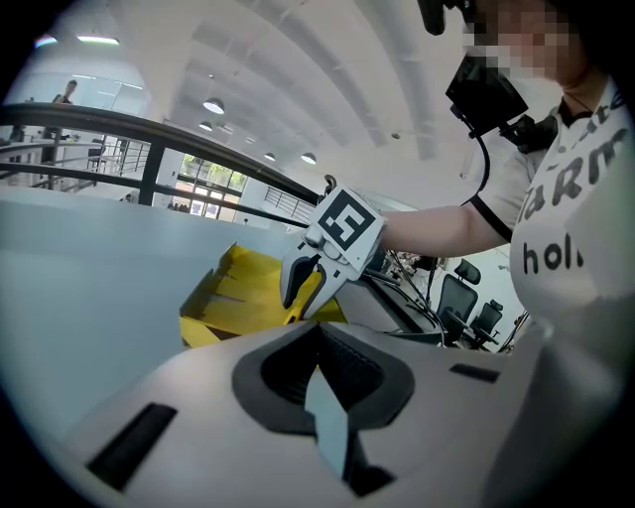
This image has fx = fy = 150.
1. Determine whether the surface at (445, 159) is located at a distance greater than 500 centimetres from the camera. Return a boolean.
False
2. In this picture, how far from the camera is the surface at (339, 161) (centimetres)? Round it. Digits only.
480
3. Estimate how far from the lens the surface at (253, 198) is. Measure in centimetres. Round it. Digits only.
647
